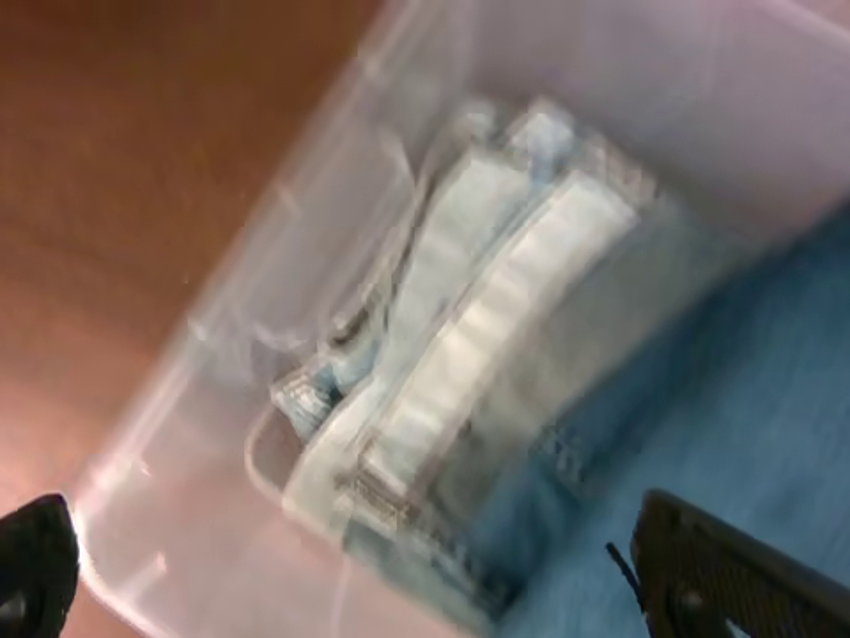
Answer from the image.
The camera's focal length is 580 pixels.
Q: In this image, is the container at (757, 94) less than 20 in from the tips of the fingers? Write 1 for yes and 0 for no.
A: 1
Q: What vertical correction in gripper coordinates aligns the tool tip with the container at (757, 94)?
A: up: 2.0 in
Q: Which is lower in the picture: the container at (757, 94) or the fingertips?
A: the fingertips
